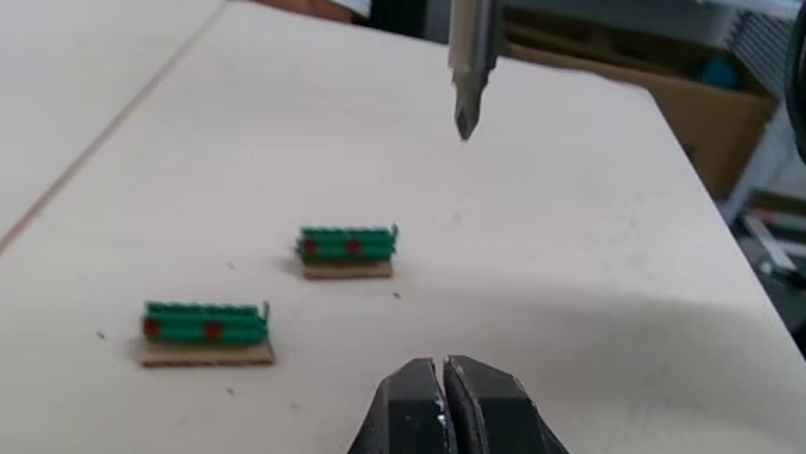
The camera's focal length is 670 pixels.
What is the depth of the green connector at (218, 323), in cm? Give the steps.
Actual size ≈ 4.7 cm
Edges: (143, 321), (267, 325)
Size in the image = √((267 − 143)² + (325 − 321)²) = 124 px
Distance from the camera = focal length × actual size ÷ size in the image = 670 × 4.7 ÷ 124 = 25.4 cm
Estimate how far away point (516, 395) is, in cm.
8.0
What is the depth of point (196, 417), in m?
0.237
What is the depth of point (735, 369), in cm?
32.2
